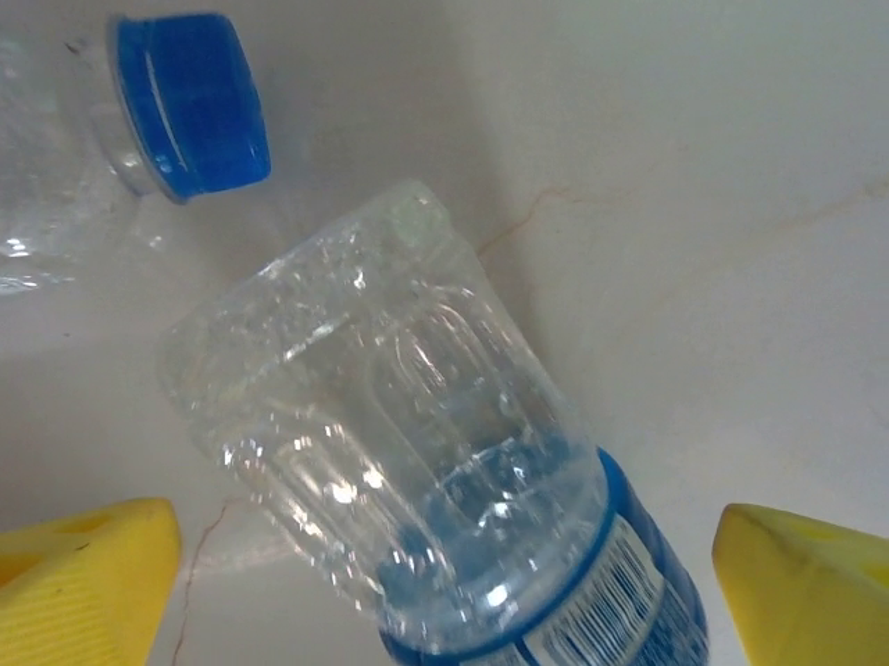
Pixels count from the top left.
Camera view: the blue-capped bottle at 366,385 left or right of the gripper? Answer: left
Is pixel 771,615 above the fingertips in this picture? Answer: no
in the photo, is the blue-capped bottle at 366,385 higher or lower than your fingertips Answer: higher
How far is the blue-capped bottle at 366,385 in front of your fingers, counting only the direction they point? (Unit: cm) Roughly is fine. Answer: 5
